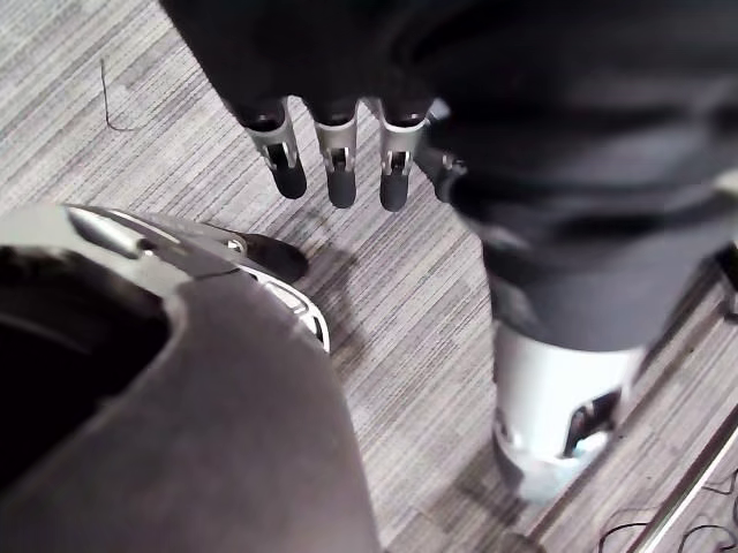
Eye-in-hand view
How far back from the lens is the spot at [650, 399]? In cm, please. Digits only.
70.3
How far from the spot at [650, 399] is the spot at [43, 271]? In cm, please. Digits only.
91.1
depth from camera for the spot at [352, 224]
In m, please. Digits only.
0.565
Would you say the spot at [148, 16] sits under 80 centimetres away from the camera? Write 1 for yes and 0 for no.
1
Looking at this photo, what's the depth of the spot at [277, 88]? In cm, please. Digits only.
8.7
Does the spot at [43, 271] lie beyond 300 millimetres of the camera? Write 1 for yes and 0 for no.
0
